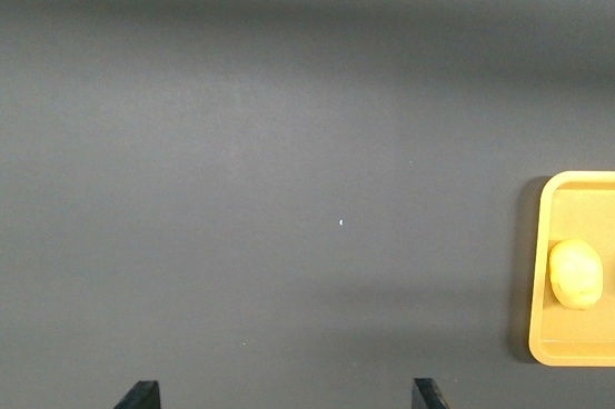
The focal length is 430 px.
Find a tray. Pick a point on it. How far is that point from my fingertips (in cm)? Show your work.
Where the fingertips would meet: pixel (287, 407), depth ≈ 16.4 cm
Tray: pixel (612, 209), depth ≈ 58.0 cm
Ahead = object depth − fingertip depth = 58.0 − 16.4 = 41.6 cm
Right of the fingertips ≈ 41.4 cm
Down from the fingertips ≈ -11.0 cm
Total distance = √(ahead² + right² + down²) = √(41.6² + 41.4² + (-11.0)²) = 59.7 cm
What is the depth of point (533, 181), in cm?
57.8
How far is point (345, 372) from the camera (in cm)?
62.1
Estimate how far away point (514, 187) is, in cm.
57.9
